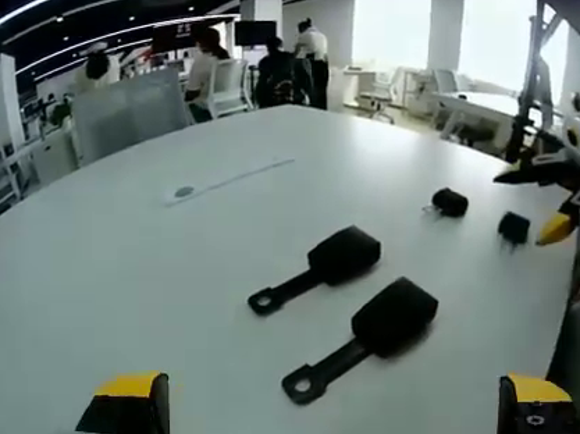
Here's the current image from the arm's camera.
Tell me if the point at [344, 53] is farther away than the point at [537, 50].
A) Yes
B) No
A)
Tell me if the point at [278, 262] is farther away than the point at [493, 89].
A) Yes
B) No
B)
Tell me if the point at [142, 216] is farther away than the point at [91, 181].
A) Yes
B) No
B)
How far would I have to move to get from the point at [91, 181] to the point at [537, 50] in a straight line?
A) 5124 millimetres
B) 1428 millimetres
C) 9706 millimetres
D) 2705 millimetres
B)
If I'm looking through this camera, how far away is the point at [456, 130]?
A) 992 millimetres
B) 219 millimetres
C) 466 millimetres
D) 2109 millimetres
D)
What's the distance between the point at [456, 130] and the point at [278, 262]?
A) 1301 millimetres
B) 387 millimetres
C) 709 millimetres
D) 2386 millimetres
D)
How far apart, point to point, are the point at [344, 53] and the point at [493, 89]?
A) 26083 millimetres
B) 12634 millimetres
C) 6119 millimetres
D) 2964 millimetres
D)
